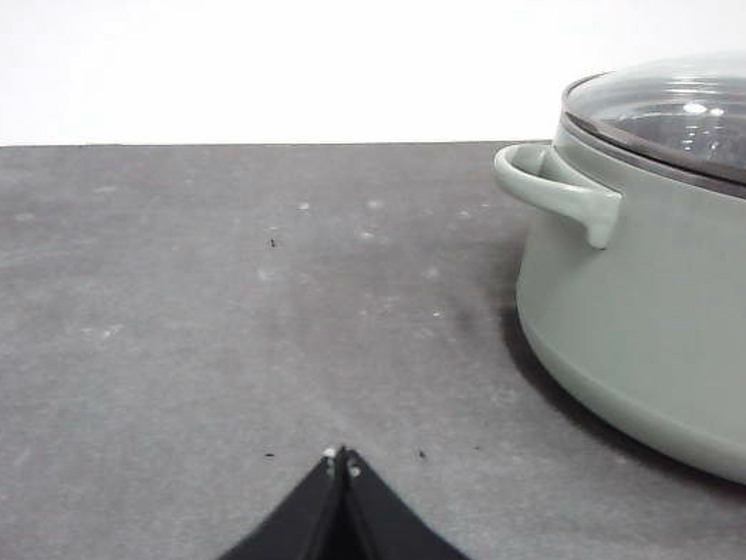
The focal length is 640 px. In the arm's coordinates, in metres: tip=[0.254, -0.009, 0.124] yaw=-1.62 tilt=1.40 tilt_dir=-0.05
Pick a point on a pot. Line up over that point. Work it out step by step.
Pot: pixel (658, 314)
Going straight down, the gripper lands: below the picture
Error right in the picture ≈ 0.130 m
Error up in the picture ≈ 0.132 m
Picture right, in the arm's axes = (cos(yaw), sin(yaw)) = (cos(-1.62), sin(-1.62)) = (-0.049, -0.999)
Picture up, in the arm's axes = (-sin(yaw), cos(yaw)) = (0.999, -0.049)
Move = error right × picture right + error up × picture up = 0.130 × (-0.049, -0.999) + 0.132 × (0.999, -0.049) = (0.125, -0.136) m
Target = tip + move = (0.254, -0.009) + (0.125, -0.136) = (0.379, -0.145) m
Distance to move = √(0.125² + (-0.136)²) = 0.185 m
Lined up to begin with (within 0.02 m)? 0.185 ≥ 0.02, so no
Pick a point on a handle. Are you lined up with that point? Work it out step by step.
Handle: pixel (561, 192)
Going straight down, the gripper lands: below the picture
Error right in the picture ≈ 0.091 m
Error up in the picture ≈ 0.162 m
Picture right, in the arm's axes = (cos(yaw), sin(yaw)) = (cos(-1.62), sin(-1.62)) = (-0.049, -0.999)
Picture up, in the arm's axes = (-sin(yaw), cos(yaw)) = (0.999, -0.049)
Move = error right × picture right + error up × picture up = 0.091 × (-0.049, -0.999) + 0.162 × (0.999, -0.049) = (0.157, -0.099) m
Target = tip + move = (0.254, -0.009) + (0.157, -0.099) = (0.411, -0.108) m
Distance to move = √(0.157² + (-0.099)²) = 0.186 m
Lined up (within 0.02 m)? 0.186 ≥ 0.02, so no
